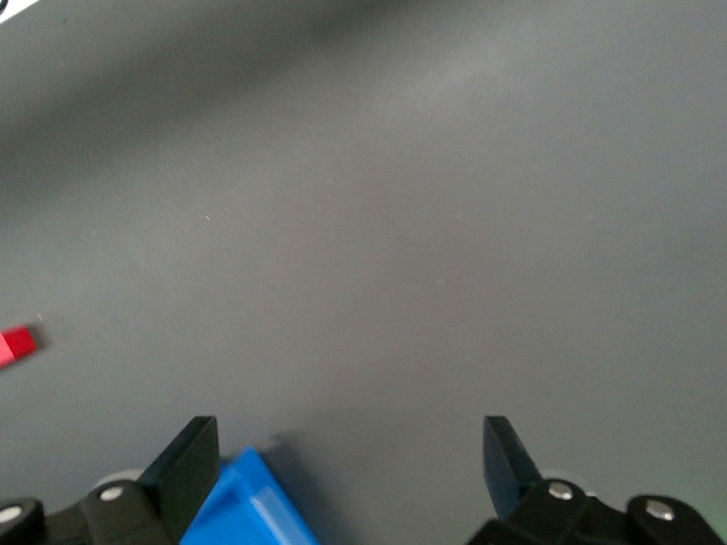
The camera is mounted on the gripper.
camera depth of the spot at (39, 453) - 615 mm
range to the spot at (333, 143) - 528 mm
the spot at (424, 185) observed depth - 528 mm
